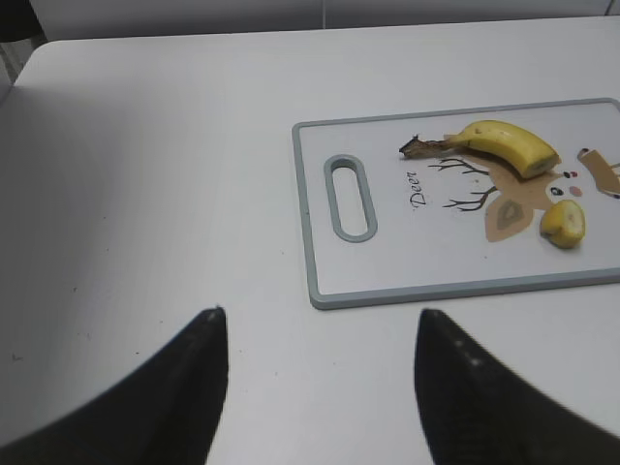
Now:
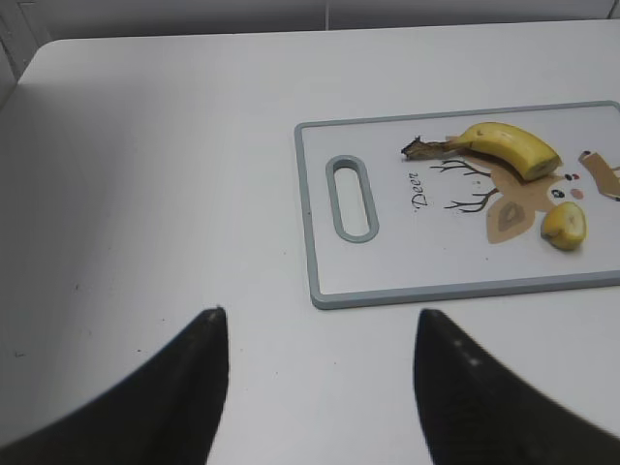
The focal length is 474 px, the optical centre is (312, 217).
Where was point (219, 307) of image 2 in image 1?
[218, 307]
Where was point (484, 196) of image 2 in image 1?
[483, 194]
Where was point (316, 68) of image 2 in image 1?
[313, 67]
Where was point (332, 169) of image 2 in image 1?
[330, 168]
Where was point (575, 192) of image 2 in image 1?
[574, 189]
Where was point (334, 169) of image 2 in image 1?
[332, 168]
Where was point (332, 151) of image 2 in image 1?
[330, 150]
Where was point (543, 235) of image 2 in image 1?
[543, 233]
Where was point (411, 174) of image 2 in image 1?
[409, 173]
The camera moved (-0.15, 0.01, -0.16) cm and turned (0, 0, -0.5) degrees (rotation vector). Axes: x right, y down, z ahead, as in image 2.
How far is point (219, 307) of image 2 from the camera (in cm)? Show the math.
Same point in image 1: (218, 307)
Lens distortion: small
Without the rotation = (218, 307) rotated by (0, 0, 0.5) degrees = (217, 306)
Disparity in x = 217 - 219 = -2 px, too small to triangulate
Depth ~ 38.2 cm
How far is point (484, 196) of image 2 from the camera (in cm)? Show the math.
Same point in image 1: (483, 194)
Lens distortion: small
Without the rotation = (483, 194) rotated by (0, 0, 0.5) degrees = (483, 195)
Disparity in x = 483 - 484 = -1 px, too small to triangulate
Depth ~ 44.9 cm
